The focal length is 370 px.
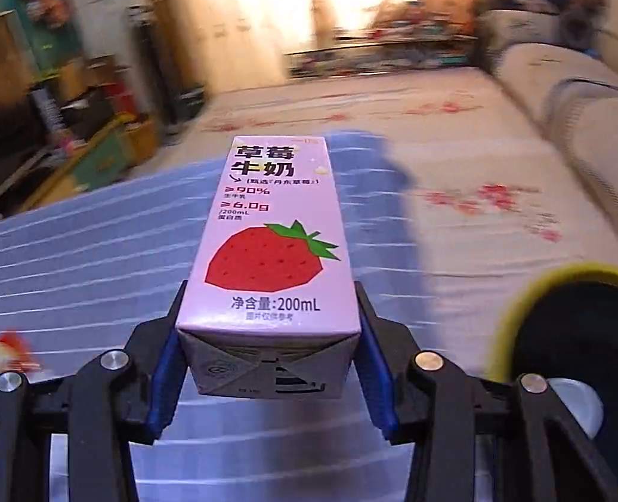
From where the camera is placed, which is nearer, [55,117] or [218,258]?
[218,258]

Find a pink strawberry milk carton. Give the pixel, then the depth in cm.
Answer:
(274, 251), 11.7 cm

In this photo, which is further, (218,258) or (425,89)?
(425,89)

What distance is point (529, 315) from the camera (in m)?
0.289

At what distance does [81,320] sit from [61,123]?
6.143ft

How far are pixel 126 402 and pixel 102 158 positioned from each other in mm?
2063

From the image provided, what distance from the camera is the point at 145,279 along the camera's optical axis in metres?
0.308

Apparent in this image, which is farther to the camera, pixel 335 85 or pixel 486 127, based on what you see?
pixel 335 85

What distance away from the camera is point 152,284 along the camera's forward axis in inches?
11.86

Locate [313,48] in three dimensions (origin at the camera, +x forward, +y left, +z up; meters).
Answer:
(2.379, -0.059, 1.456)

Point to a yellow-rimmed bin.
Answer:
(596, 376)

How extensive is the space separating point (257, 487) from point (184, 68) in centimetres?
279.5

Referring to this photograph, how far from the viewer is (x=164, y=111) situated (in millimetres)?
2198

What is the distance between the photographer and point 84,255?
13.51 inches

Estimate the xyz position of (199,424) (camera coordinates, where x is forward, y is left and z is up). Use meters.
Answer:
(0.207, 0.065, -0.112)

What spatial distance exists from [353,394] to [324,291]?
0.445 ft

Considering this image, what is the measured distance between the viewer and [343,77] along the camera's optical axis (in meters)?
2.169

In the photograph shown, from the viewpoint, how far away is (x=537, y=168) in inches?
45.58

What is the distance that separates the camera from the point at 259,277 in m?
0.107
